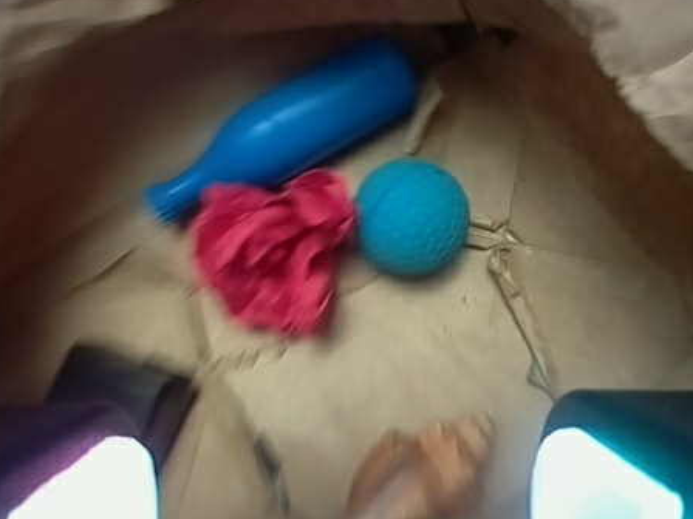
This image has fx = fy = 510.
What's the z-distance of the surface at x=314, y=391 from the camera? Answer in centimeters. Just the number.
18.2

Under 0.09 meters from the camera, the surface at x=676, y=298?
no

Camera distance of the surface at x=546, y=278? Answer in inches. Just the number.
7.3

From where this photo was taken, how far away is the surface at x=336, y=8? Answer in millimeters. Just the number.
165

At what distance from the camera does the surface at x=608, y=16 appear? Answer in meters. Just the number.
0.105

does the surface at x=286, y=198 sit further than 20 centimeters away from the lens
no

